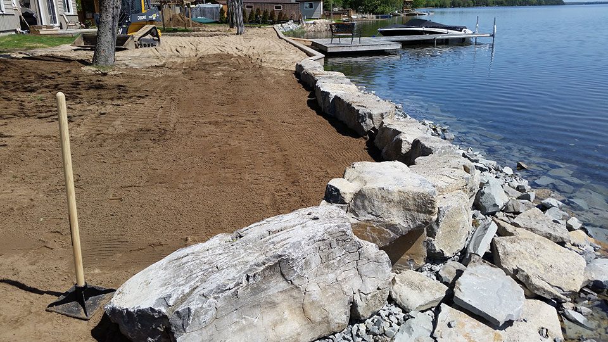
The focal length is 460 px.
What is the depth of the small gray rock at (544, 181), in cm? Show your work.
Opposite edges: (533, 181), (555, 179)
Actual size ≈ 35.4 cm
Size in the image = sqrt((555 - 533)^2 + (181 - 179)^2) = 22 px
Distance from the camera = focal length * actual size / size in the image = 460 * 35.4 / 22 = 740.2 cm
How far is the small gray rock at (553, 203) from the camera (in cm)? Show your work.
Opposite edges: (540, 203), (563, 203)
Actual size ≈ 33.0 cm
Size in the image = 563 - 540 = 23 px
Distance from the camera = focal length * actual size / size in the image = 460 * 33.0 / 23 = 660.0 cm
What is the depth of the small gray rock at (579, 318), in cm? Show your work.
Opposite edges: (562, 311), (593, 326)
Actual size ≈ 31.7 cm
Size in the image = sqrt((593 - 562)^2 + (326 - 311)^2) = 34 px
Distance from the camera = focal length * actual size / size in the image = 460 * 31.7 / 34 = 428.9 cm
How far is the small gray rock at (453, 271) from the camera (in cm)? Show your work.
Opposite edges: (458, 262), (441, 282)
Actual size ≈ 25.5 cm
Size in the image = sqrt((458 - 441)^2 + (282 - 262)^2) = 26 px
Distance from the camera = focal length * actual size / size in the image = 460 * 25.5 / 26 = 451.2 cm
